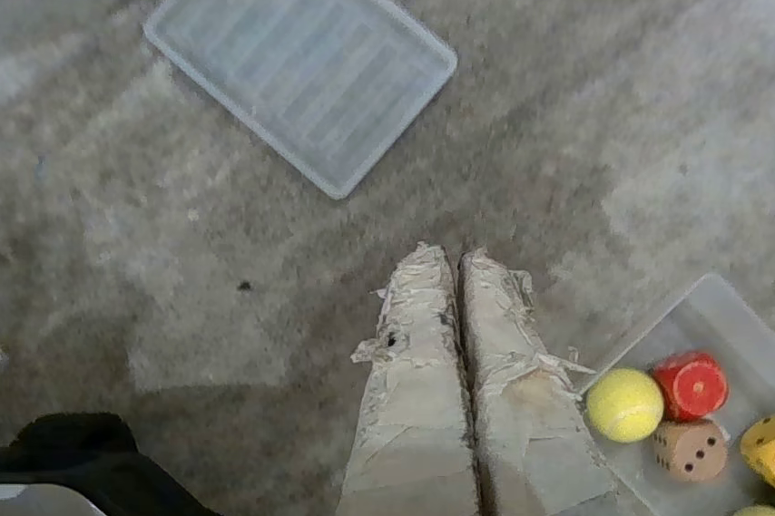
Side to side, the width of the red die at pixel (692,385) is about 55mm.
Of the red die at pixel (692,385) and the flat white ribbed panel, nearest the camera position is the red die.
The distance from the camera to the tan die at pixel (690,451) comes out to 498mm.
